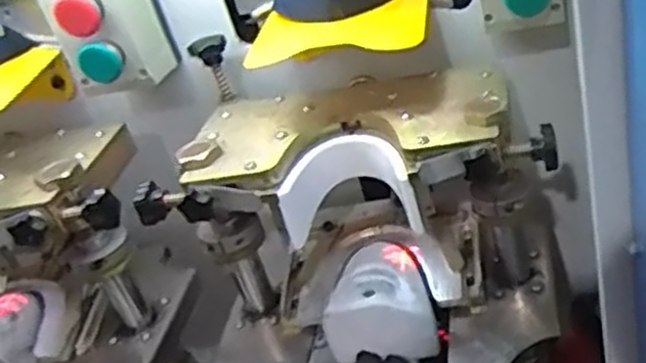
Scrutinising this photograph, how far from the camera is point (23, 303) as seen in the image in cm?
78.2

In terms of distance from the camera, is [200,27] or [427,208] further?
[200,27]

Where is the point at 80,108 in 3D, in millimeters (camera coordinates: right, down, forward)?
(-238, -74, 776)

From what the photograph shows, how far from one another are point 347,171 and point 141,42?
24.0 cm

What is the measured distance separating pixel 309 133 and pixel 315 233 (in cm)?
11.6

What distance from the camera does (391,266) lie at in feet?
2.132

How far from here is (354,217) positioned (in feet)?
2.365

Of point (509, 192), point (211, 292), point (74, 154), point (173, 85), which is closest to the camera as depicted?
point (509, 192)

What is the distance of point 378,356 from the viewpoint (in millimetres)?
637

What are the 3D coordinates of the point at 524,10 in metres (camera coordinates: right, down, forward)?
(0.165, -0.140, 0.571)

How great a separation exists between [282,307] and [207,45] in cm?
25.6

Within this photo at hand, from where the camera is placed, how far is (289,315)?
2.263 ft

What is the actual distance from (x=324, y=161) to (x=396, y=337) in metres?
0.165

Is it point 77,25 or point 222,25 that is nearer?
point 77,25

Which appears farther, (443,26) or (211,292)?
(211,292)

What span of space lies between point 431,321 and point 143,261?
37.9 cm

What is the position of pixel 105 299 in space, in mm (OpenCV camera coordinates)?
(-210, 116, 770)

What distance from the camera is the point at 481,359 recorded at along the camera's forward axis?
584 millimetres

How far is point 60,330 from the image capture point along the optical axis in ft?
2.487

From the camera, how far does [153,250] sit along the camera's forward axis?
2.833 feet

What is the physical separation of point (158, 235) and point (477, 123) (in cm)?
43.9

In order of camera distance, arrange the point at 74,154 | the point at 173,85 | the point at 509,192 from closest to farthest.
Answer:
the point at 509,192 → the point at 74,154 → the point at 173,85

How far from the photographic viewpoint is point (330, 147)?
2.085ft
